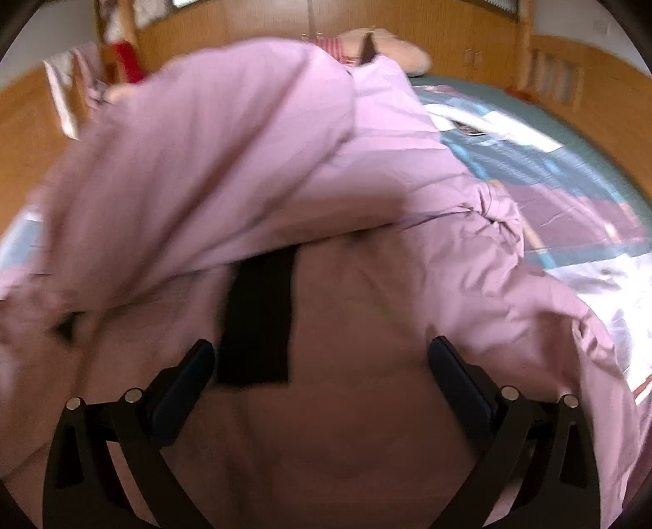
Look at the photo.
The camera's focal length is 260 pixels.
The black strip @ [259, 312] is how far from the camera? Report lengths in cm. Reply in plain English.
Judging by eye, the black strip @ [259, 312] is 11 centimetres from the camera.

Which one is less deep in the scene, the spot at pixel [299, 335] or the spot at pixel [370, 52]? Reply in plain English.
Checking the spot at pixel [299, 335] against the spot at pixel [370, 52], the one with less depth is the spot at pixel [299, 335].

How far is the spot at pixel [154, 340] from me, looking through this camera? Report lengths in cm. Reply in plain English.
Measured from the camera, the spot at pixel [154, 340] is 10 centimetres away.

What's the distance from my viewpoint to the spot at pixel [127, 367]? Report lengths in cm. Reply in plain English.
The spot at pixel [127, 367] appears at a camera distance of 9 centimetres.

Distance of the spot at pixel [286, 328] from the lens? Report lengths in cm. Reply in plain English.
The distance between the lens and the spot at pixel [286, 328] is 11 centimetres.

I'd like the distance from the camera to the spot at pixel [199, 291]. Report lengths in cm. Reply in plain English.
The spot at pixel [199, 291] lies at roughly 12 centimetres from the camera.

